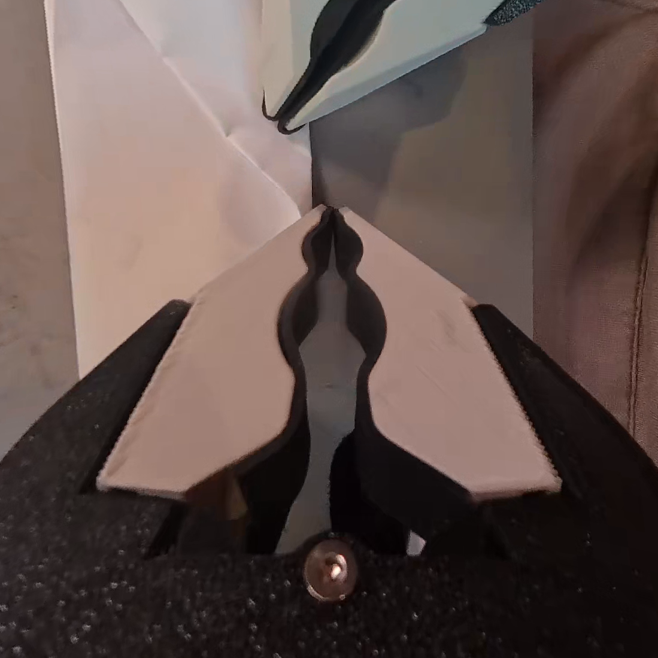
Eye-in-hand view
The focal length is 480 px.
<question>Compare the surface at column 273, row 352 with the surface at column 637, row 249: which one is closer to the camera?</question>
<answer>surface at column 273, row 352</answer>
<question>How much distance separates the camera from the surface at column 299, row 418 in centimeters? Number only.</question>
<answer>7.7</answer>
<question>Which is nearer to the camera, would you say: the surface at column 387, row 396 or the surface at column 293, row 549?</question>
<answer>surface at column 387, row 396</answer>
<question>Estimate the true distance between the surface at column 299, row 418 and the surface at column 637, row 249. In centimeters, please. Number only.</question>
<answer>18.3</answer>
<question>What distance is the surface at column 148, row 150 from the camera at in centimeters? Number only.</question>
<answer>13.8</answer>
